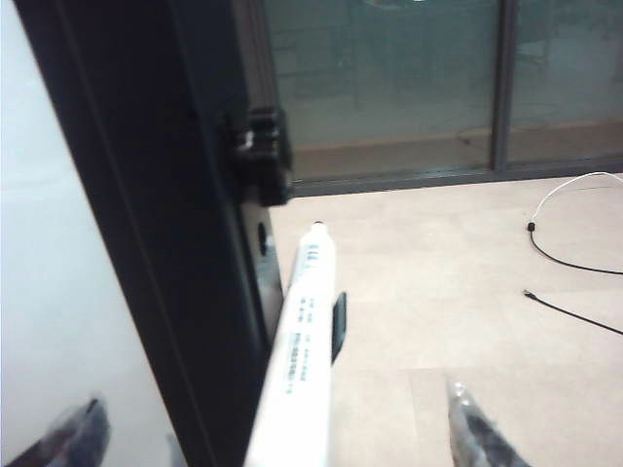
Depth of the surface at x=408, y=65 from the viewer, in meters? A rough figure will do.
About 1.87 m
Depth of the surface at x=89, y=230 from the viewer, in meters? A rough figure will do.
About 0.11 m
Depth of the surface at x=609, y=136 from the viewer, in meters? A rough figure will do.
About 2.00 m
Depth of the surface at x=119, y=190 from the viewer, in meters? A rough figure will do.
About 0.09 m
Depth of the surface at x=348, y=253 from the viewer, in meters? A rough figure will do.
About 1.74 m
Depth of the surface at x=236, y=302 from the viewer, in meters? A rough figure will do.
About 0.10 m
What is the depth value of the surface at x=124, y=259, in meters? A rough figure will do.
About 0.10 m
